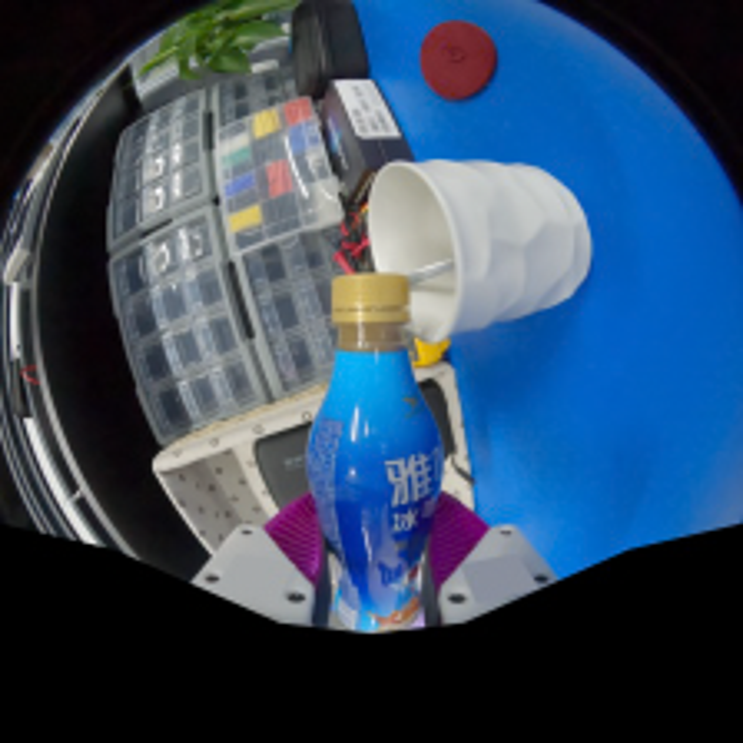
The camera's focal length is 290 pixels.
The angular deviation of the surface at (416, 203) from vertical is 13°.
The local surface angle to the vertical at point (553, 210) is 0°.
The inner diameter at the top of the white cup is 75 mm.
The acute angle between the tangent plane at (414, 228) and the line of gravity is 16°.
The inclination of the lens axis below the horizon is 14°.
